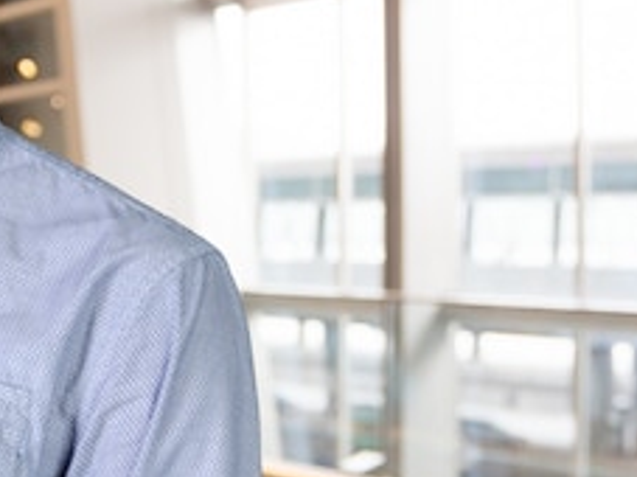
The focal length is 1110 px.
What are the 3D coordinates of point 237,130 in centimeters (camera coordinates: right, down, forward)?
(-55, -71, 736)

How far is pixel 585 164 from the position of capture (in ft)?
23.4

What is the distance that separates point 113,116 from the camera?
5.63 m

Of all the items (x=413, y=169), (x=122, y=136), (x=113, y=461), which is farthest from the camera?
(x=413, y=169)

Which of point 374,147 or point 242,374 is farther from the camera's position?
point 374,147

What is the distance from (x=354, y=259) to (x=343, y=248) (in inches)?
4.4

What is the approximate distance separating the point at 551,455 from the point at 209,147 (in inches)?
117

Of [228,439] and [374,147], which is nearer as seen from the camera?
[228,439]

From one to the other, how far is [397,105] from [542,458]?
2468mm

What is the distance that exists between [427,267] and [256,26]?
6.90 ft

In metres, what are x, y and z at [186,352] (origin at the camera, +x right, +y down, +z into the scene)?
(-0.09, 0.07, 0.71)

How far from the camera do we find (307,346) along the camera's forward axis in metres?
7.73

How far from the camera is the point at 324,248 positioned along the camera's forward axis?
7872 millimetres

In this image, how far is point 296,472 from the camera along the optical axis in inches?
69.2

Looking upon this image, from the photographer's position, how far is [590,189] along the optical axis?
7.16 metres

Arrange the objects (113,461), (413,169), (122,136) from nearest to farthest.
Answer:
(113,461) → (122,136) → (413,169)

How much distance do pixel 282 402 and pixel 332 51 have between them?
2.46 meters

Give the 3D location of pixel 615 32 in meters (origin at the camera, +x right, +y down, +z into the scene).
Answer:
(1.70, -1.20, 6.83)

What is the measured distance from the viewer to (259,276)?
7988mm

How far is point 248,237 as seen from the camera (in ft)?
24.0

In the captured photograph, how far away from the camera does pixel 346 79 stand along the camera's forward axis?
7583 mm

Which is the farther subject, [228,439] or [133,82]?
[133,82]

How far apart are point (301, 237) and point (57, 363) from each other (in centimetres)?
715
